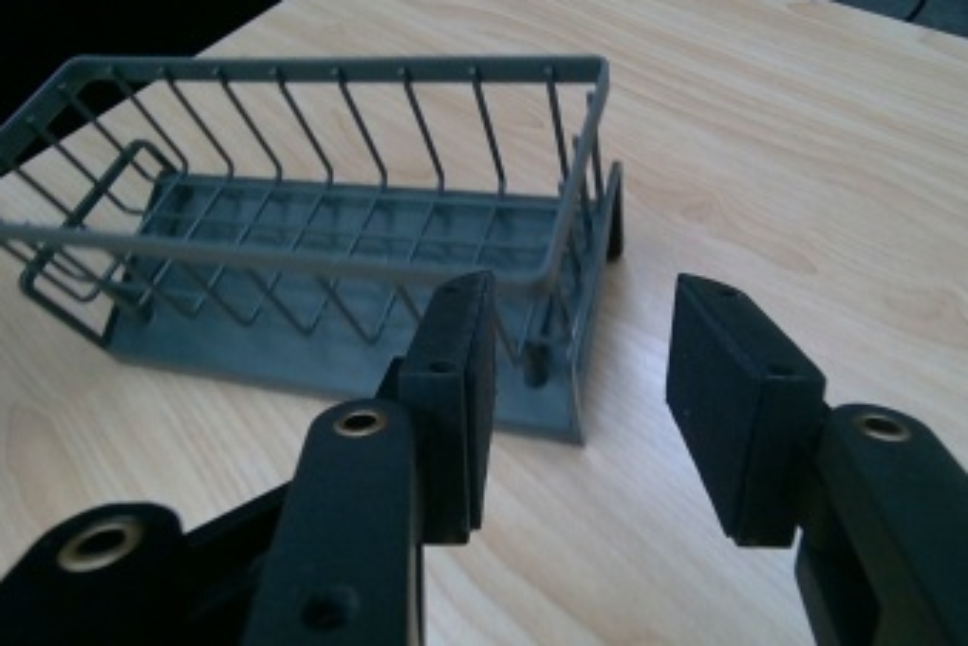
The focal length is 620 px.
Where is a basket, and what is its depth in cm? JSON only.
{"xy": [234, 206], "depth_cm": 28.8}
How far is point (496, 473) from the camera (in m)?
0.233
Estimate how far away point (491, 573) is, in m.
0.213
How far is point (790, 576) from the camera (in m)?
0.197
